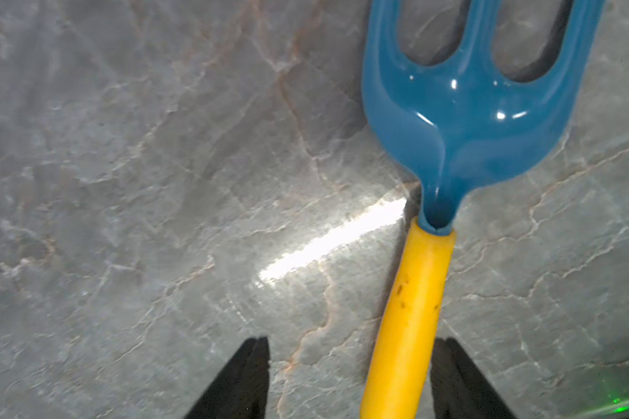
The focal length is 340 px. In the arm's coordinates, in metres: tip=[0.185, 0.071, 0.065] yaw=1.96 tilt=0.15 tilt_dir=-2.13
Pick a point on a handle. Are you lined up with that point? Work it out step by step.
Handle: pixel (410, 334)
Where the gripper would land: (359, 248)
Gap right in the picture: about 0.021 m
Gap up in the picture: about -0.020 m
Picture right, in the arm's axes = (cos(yaw), sin(yaw)) = (cos(1.96), sin(1.96)) = (-0.379, 0.925)
Picture up, in the arm's axes = (-sin(yaw), cos(yaw)) = (-0.925, -0.379)
Move = gap right * picture right + gap up * picture up = 0.021 * (-0.379, 0.925) + (-0.020) * (-0.925, -0.379) = (0.011, 0.027) m
New position = tip + move = (0.185, 0.071) + (0.011, 0.027) = (0.196, 0.098) m
Length of the move = sqrt(0.011^2 + 0.027^2) = 0.029 m
Lined up (within 0.02 m)? 0.029 >= 0.02, so no
